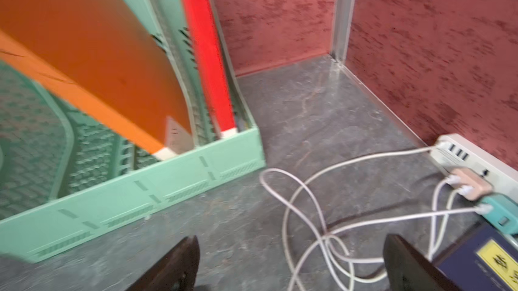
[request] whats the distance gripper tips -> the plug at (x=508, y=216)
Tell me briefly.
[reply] Roughly 31.3 centimeters.
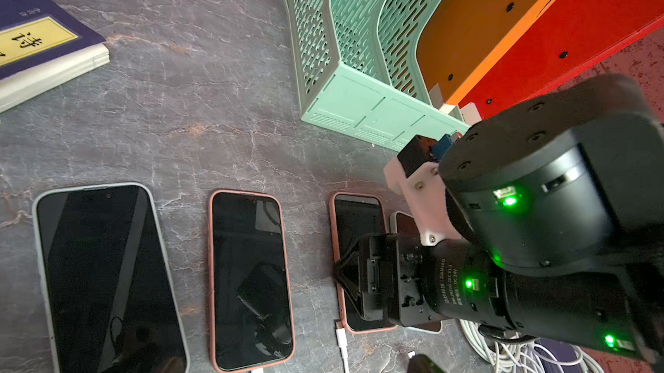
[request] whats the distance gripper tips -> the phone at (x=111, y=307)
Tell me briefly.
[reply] Roughly 15.6 centimeters.
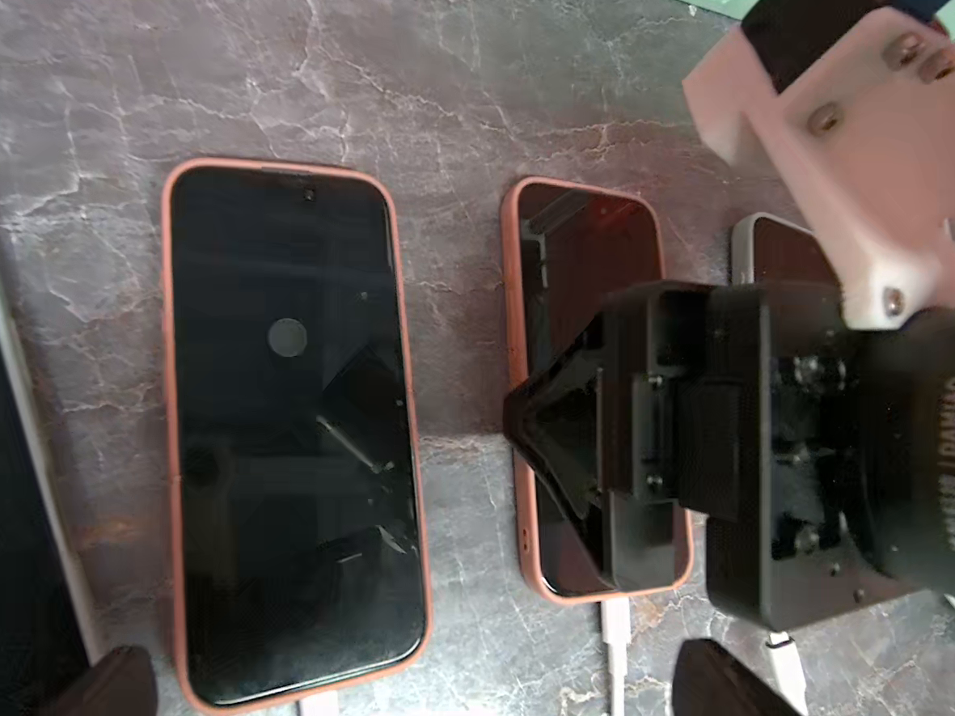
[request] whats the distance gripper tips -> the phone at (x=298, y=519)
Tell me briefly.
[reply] Roughly 7.6 centimeters.
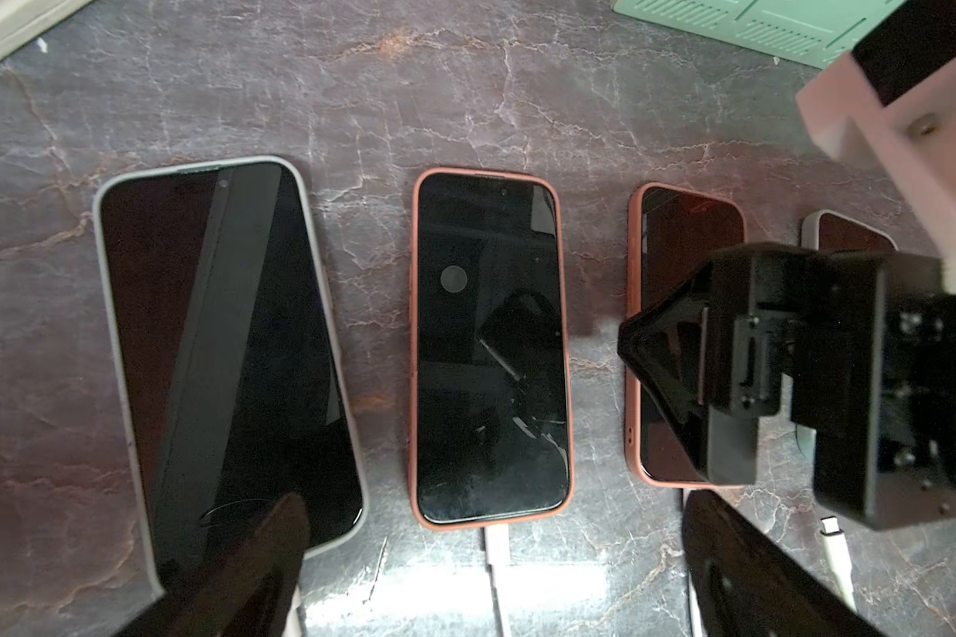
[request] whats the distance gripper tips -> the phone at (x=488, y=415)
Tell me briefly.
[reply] Roughly 8.2 centimeters.
